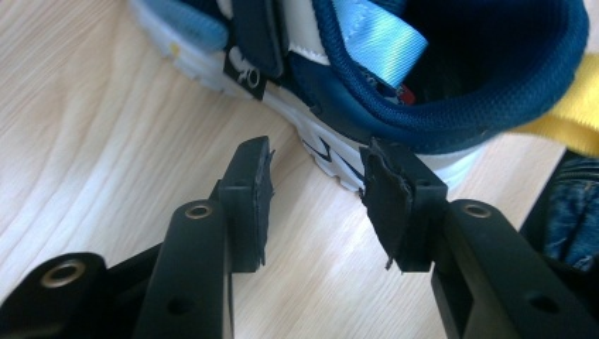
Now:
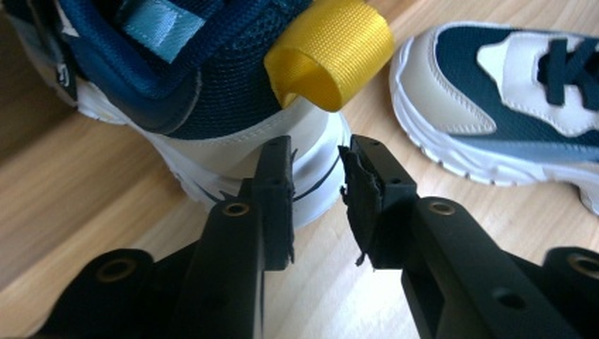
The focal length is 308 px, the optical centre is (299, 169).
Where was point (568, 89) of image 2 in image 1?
out of view
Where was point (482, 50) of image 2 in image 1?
out of view
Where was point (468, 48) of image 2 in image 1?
out of view
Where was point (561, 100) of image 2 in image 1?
out of view
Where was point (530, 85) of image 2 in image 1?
out of view
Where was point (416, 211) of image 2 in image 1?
on the gripper
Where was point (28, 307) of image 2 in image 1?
out of view
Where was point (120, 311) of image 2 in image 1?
on the gripper
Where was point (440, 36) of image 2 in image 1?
out of view
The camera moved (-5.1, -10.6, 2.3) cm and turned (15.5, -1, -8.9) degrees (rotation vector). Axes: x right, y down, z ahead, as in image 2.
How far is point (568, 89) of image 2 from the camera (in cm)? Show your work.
Match in image 1: out of view, so can't triangulate
Estimated depth ≈ 14.6 cm
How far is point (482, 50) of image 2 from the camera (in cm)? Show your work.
Match in image 1: out of view, so can't triangulate
Estimated depth ≈ 15.9 cm
